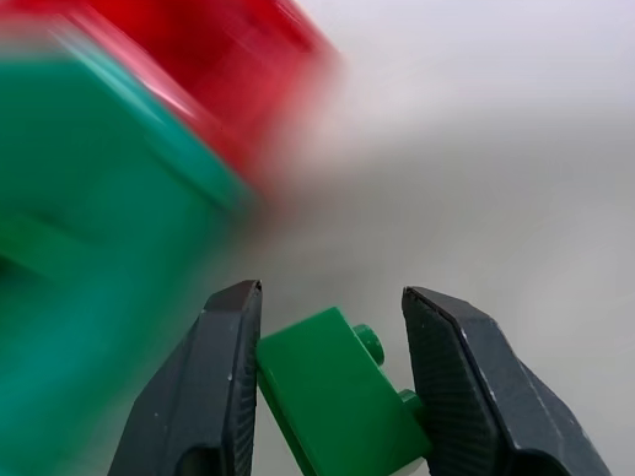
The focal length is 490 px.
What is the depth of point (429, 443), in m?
0.082
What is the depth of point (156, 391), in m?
0.067
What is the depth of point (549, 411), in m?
0.063
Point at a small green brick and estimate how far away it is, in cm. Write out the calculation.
Pixel: (340, 411)
Opposite edges: (283, 436), (390, 382)
Size in the image = √((390 - 283)² + (436 - 382)²) = 120 px
Actual size ≈ 2.2 cm
Distance = focal length · actual size / size in the image = 490 · 2.2 / 120 = 9.0 cm
